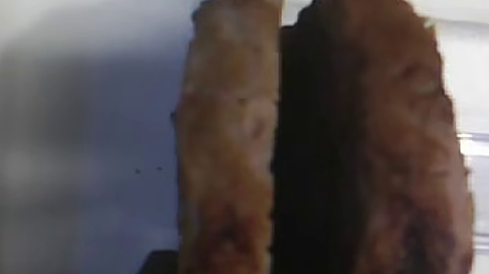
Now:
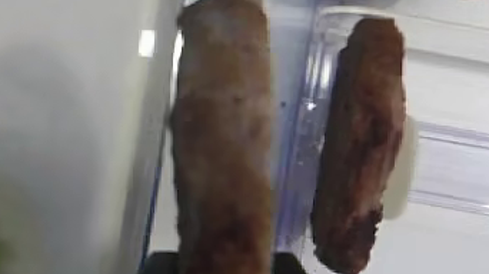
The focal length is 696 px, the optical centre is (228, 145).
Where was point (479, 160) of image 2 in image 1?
[476, 174]
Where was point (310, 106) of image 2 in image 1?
hidden
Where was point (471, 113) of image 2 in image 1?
[462, 104]
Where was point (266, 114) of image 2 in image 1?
moved
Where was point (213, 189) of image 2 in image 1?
moved
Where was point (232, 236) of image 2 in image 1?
moved
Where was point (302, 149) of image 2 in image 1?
hidden
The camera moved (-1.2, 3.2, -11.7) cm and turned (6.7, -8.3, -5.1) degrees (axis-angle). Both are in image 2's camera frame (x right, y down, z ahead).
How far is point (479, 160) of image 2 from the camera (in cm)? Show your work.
Match in image 1: (476, 174)
Lens distortion: small
Corrected for the turn = (476, 174) rotated by (-6.7, 8.3, 5.1) degrees = (594, 290)
Parallax in y = 290 - 160 = 130 px
Pixels from centre = 290 - 145 = 145 px
Depth = (focal length · move down - pixels from centre · move ahead) / parallax = (696 · 3.2 - 145 · (-11.7)) / 130 = (2227.2 - (-1696.5)) / 130 = 3923.7 / 130 = 30.2 cm
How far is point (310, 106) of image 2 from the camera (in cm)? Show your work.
Match in image 1: hidden, so can't triangulate
Depth ≈ 30.2 cm
